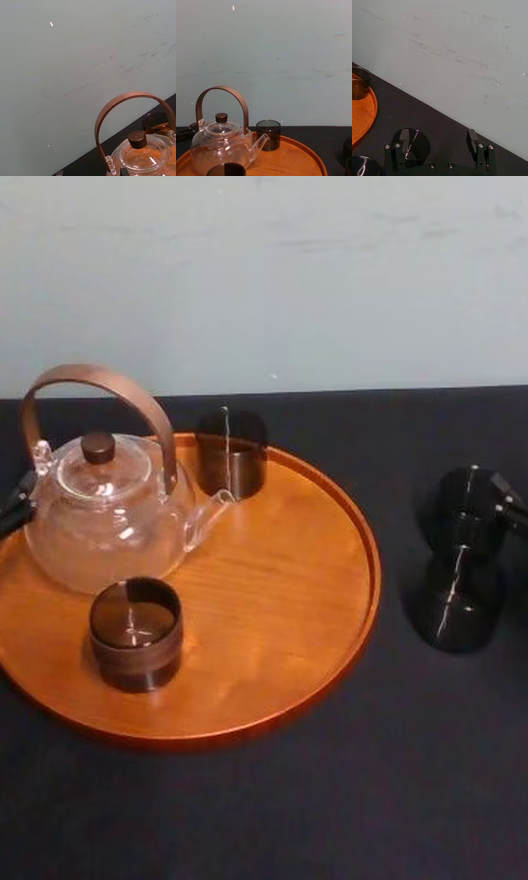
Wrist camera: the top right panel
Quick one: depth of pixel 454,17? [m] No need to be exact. About 0.37 m
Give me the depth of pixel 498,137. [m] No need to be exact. About 0.43 m
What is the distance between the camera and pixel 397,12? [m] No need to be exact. About 0.41 m
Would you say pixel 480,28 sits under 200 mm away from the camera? No
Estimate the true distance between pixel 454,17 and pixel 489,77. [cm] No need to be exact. About 18 cm
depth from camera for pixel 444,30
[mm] About 384 mm
